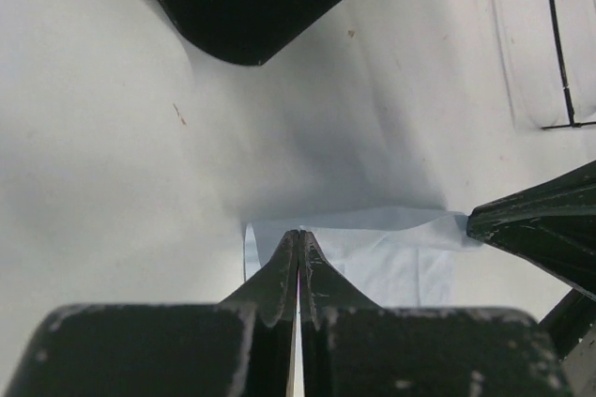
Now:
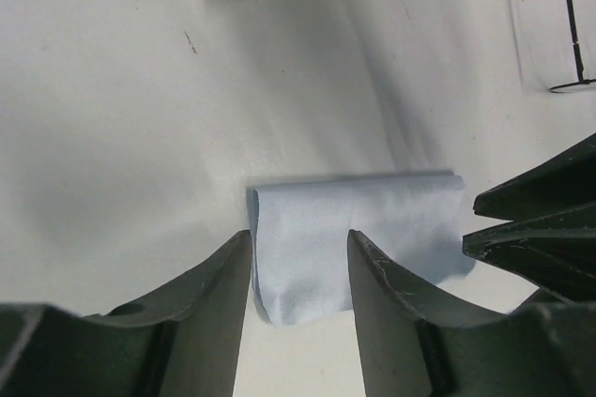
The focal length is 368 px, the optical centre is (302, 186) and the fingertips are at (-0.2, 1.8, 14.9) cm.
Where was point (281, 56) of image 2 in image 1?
[272, 120]
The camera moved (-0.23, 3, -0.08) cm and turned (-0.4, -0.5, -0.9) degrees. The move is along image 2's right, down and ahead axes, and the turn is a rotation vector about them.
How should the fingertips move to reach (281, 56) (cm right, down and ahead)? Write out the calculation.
Match in image 1: (272, 120)
Lens distortion: small
With the camera's turn undone = (272, 120) rotated by (0.4, 0.5, 0.9) degrees = (276, 117)
Parallax in y = 117 - 56 = 61 px
Pixels from centre = 117 - 186 = -69 px
Depth = (focal length * move down - pixels from centre * move ahead) / parallax = (368 * 3 - (-69) * (-0.08)) / 61 = (1104 - 5.52) / 61 = 1098.48 / 61 = 18.0 cm
Right of the camera = (x - centre x) * depth / focal length = (281 - 302) * 18.0 / 368 = -1.0 cm
Down from the camera = (y - centre y) * depth / focal length = (56 - 186) * 18.0 / 368 = -6.4 cm
From the fingertips = (right, down, depth) - fingertips = (-1.0, -6.4, 18.0) - (-0.2, 1.8, 14.9) = (-0.8, -8.2, 3.1) cm
Would the fingertips close on that exact spot? no
